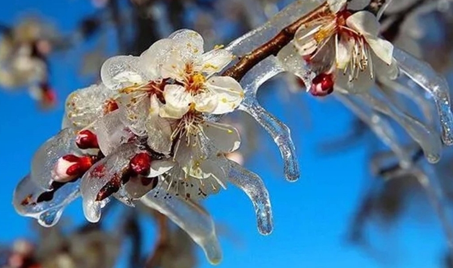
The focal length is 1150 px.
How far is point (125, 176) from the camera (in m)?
0.28
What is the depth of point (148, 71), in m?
0.29
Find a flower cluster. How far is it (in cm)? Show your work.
Pixel: (146, 140)
Edges: (14, 196), (243, 97)
Span in the image = sqrt((243 - 14)**2 + (196 - 97)**2) = 249 px
Actual span ~ 6.3 cm
Distance from the camera = focal length * actual span / span in the image = 1150 * 6.3 / 249 = 29.1 cm
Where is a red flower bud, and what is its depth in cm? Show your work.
Pixel: (71, 167)
Edges: (51, 174), (92, 159)
Span in the image = sqrt((92 - 51)**2 + (174 - 159)**2) = 44 px
Actual span ~ 1.1 cm
Distance from the camera = focal length * actual span / span in the image = 1150 * 1.1 / 44 = 28.8 cm
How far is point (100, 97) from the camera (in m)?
0.30
